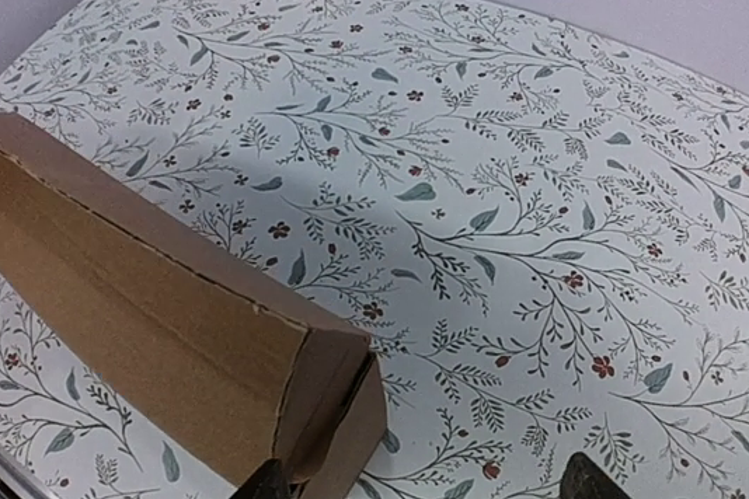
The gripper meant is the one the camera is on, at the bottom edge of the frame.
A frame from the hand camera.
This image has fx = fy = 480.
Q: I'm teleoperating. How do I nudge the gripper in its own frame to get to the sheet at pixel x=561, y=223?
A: Right by 12.5 cm, then down by 7.2 cm, then forward by 30.7 cm.
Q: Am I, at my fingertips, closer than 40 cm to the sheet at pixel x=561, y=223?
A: Yes.
